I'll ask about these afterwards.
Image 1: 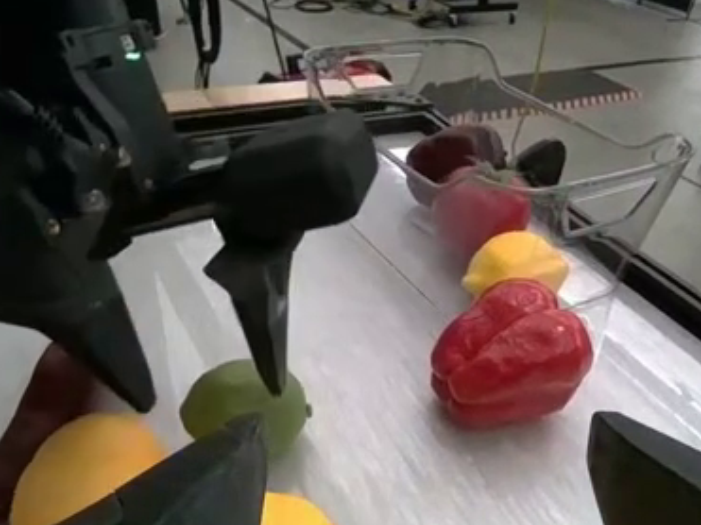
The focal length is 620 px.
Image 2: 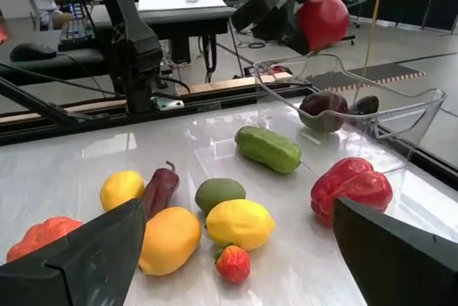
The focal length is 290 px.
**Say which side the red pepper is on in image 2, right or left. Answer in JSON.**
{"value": "right"}

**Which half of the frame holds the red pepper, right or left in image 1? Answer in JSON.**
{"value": "right"}

